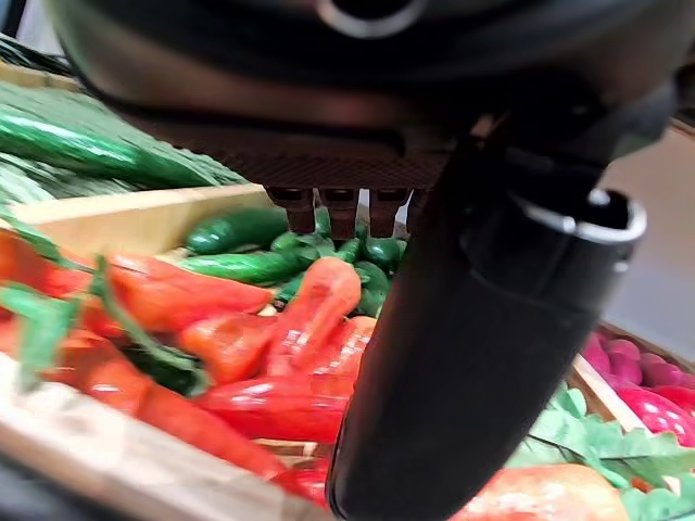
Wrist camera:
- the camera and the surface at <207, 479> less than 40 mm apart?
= nope
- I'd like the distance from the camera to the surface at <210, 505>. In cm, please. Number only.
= 8.1
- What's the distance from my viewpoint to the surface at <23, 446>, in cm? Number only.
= 7.5
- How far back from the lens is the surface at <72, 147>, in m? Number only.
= 0.236
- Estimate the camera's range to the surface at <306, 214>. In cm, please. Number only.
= 14.3
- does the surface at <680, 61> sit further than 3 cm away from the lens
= yep
